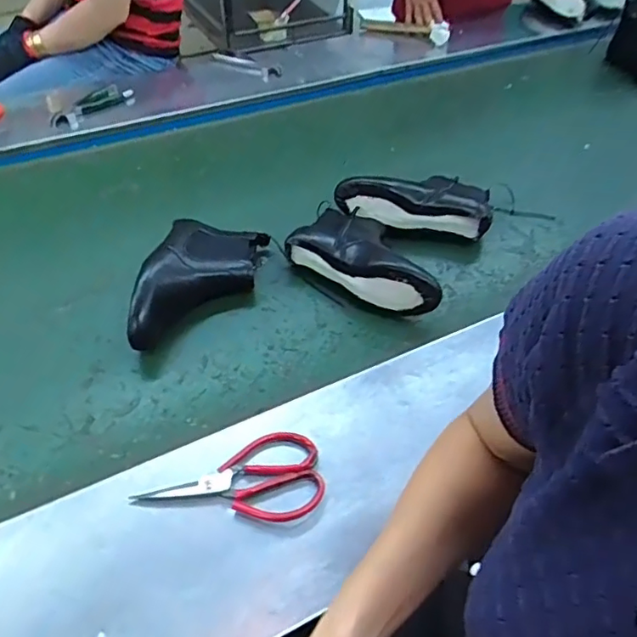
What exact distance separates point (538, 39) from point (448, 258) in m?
0.92

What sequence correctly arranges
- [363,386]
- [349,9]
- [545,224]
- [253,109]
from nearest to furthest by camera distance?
[363,386], [545,224], [253,109], [349,9]

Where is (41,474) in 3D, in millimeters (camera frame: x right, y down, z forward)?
(-323, 182, 649)

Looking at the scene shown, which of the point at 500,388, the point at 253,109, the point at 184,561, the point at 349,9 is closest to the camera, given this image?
the point at 500,388

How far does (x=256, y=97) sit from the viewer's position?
127.1cm

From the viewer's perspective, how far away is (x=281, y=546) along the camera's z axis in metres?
0.57

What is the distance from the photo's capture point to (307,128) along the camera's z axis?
4.257ft

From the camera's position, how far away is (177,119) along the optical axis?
1.17m

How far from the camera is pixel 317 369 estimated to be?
76.1 centimetres

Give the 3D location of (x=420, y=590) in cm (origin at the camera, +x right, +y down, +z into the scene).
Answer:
(6.8, 18.1, 37.0)

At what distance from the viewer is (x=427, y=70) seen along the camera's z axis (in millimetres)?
1373

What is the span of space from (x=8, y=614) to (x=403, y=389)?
1.547 ft

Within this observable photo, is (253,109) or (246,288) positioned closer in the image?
(246,288)

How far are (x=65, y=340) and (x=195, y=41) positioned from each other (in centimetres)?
217.3

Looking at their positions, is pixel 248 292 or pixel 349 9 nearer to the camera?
pixel 248 292

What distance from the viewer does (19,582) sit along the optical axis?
540 mm

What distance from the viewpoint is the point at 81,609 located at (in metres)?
0.53

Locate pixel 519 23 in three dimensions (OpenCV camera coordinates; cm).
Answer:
(51.9, -76.2, 143.8)

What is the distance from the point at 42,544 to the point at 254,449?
233mm

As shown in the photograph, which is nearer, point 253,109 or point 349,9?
point 253,109

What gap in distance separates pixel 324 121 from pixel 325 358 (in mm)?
737

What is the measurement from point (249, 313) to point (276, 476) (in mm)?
282

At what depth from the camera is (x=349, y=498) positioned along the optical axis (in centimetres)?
60.7
